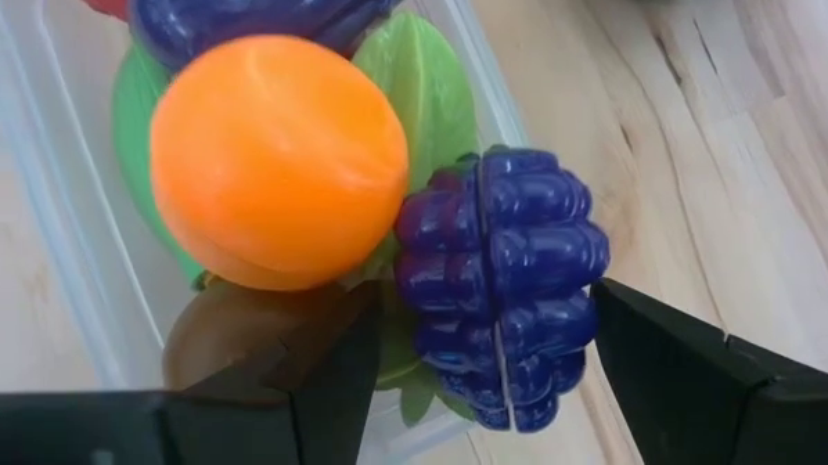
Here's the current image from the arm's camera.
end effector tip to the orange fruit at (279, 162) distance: 5.8 cm
